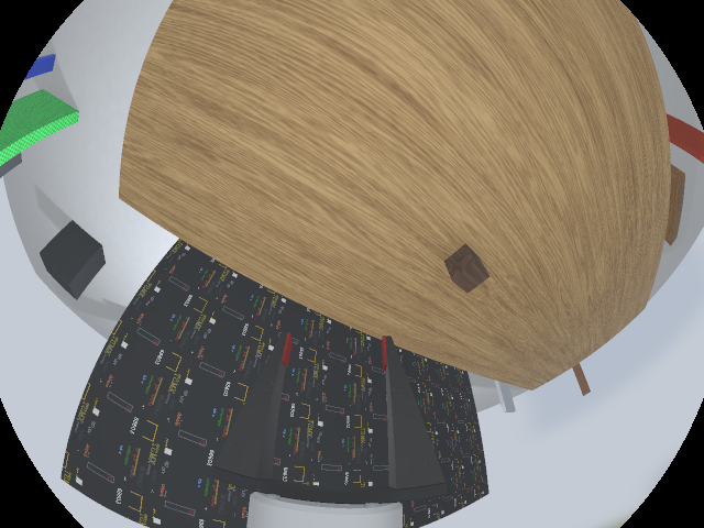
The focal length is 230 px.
Q: So how far away from us is the spot at pixel column 526, row 129 in this picture?
A: roughly 15.3 centimeters
Q: What's the camera's distance to the cube near column 466, row 268?
A: roughly 22.5 centimeters
Q: For the spot at pixel column 326, row 174 and the spot at pixel column 262, row 299, whose distance to the camera is larger?
A: the spot at pixel column 262, row 299
Q: Camera-to-spot at pixel column 354, row 166 range?
A: roughly 19.4 centimeters
Q: What's the distance to the spot at pixel column 442, row 42 from the camera position?
A: roughly 11.6 centimeters
Q: How far off is the spot at pixel column 427, row 206 from whoever took this picture?
A: roughly 21.6 centimeters
Q: How far does the spot at pixel column 581, row 150 lie from the point of view of this shot?
A: roughly 15.0 centimeters
